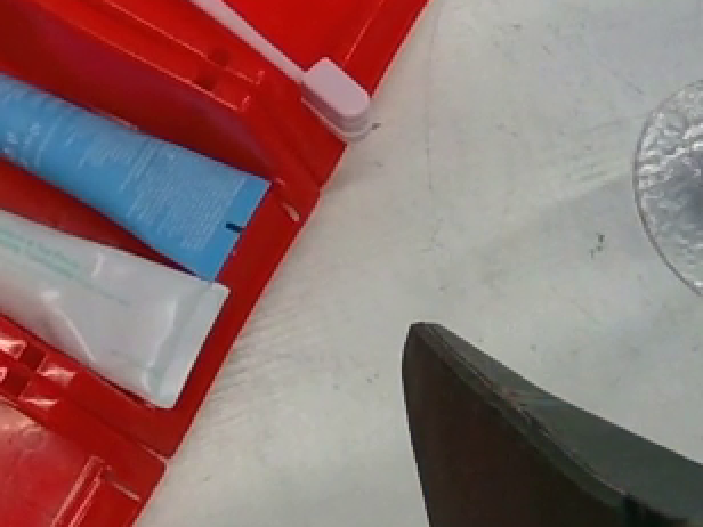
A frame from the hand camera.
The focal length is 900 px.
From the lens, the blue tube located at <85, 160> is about 324 millimetres away.
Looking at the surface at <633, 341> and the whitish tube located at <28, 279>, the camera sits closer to the whitish tube located at <28, 279>.
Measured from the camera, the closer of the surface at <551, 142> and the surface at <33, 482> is the surface at <33, 482>.
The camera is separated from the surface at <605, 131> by 428 millimetres.
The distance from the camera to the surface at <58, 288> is 309 millimetres.
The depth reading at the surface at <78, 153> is 324 millimetres.
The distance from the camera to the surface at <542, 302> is 402 millimetres.
